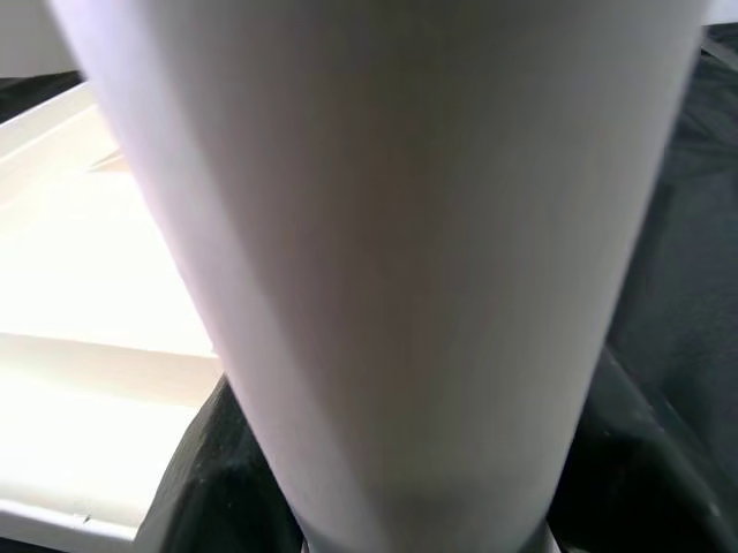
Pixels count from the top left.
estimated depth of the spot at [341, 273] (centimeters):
5.0
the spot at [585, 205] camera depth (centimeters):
4.9
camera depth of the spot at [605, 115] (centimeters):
4.4
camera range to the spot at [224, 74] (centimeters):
4.1
